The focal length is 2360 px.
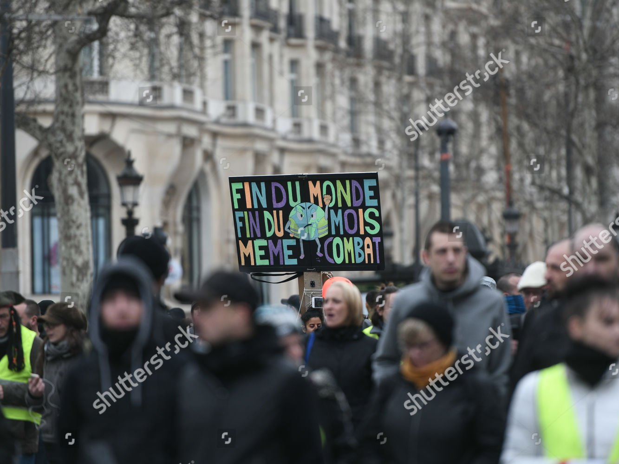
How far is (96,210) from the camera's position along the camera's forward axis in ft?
215

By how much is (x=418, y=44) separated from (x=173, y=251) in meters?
11.6

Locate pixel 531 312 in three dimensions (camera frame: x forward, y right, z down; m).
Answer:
(13.53, 1.27, 0.46)

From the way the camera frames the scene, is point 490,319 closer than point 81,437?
No

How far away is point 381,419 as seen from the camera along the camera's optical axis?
9.86 metres

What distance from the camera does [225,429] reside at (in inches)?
335

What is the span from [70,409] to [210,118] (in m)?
60.7

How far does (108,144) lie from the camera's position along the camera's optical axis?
64.9 m

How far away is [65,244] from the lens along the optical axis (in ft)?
122

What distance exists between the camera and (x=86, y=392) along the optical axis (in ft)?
30.5

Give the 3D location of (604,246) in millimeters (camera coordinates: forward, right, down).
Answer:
(10643, 1332, 64)

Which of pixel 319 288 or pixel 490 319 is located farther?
pixel 319 288

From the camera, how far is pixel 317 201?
20405 millimetres

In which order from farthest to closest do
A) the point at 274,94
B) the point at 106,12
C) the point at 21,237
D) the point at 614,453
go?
the point at 274,94 > the point at 21,237 > the point at 106,12 > the point at 614,453

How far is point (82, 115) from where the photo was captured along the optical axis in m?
37.3

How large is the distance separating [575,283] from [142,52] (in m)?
33.3

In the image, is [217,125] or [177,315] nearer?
[177,315]

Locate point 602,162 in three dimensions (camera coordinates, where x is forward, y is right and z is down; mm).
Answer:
(69413, 8633, -2059)

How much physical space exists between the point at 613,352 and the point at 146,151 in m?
58.0

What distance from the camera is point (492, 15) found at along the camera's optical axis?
2642 inches

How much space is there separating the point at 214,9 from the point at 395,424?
3062 centimetres

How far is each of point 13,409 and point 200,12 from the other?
22303 millimetres

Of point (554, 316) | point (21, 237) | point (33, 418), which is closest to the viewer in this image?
point (554, 316)
